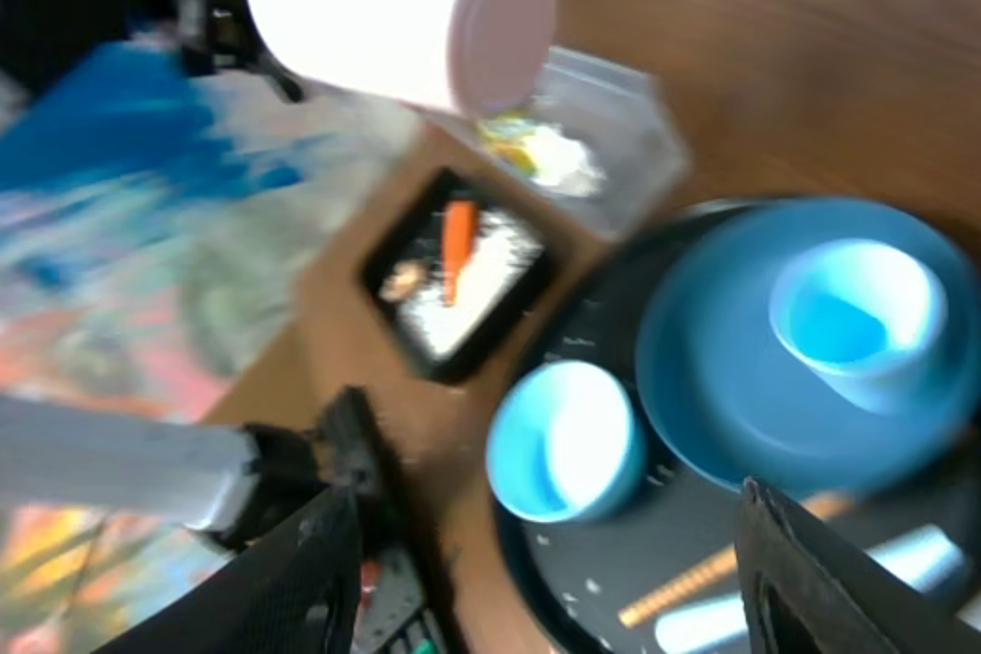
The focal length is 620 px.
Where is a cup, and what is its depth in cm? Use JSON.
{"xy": [857, 297], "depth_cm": 35.3}
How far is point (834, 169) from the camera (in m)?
0.48
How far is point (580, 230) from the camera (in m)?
0.62
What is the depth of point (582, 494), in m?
0.47
